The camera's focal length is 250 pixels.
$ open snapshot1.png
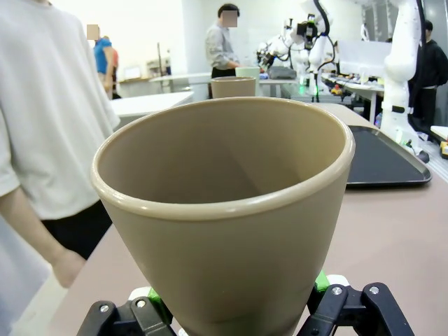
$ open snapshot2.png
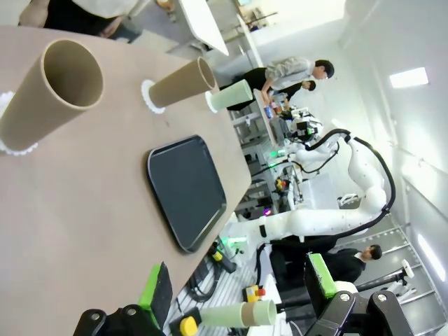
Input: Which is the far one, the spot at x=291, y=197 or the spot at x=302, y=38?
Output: the spot at x=302, y=38
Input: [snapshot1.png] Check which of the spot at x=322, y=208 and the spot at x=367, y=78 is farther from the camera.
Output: the spot at x=367, y=78
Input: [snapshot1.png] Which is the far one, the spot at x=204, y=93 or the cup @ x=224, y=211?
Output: the spot at x=204, y=93
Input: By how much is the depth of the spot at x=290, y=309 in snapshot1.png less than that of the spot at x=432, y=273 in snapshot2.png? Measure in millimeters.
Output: 2362mm
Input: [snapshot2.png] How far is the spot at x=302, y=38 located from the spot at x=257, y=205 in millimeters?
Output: 3000mm
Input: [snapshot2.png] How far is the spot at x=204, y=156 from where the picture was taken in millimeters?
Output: 813mm
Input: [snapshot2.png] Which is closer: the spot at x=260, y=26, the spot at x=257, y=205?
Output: the spot at x=257, y=205
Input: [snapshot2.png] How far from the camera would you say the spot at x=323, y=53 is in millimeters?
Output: 4368mm
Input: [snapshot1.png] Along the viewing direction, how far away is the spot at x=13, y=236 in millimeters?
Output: 1100mm
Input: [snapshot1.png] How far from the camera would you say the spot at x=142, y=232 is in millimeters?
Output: 60mm
